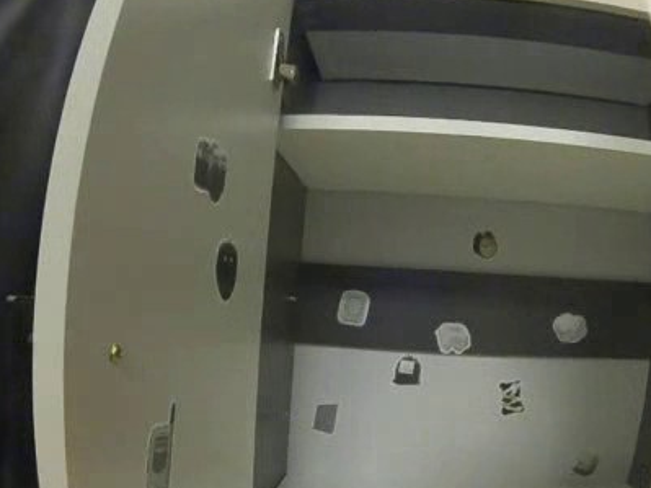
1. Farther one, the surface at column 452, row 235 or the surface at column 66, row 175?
surface at column 452, row 235
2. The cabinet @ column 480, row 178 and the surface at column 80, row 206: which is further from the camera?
cabinet @ column 480, row 178
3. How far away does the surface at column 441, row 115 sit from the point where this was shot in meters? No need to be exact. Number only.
0.69
